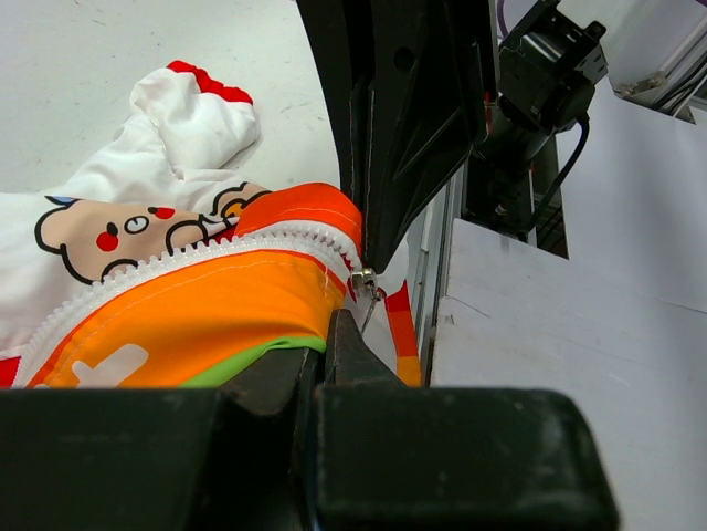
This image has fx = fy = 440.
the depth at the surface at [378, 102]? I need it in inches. I'd say 6.3 in.
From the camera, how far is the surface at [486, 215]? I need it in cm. 41.6 cm or so.
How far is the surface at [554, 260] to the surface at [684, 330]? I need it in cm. 13.8 cm
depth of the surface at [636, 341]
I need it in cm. 38.1 cm.
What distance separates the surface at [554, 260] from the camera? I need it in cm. Approximately 41.1 cm.
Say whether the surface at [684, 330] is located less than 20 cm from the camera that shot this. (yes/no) no
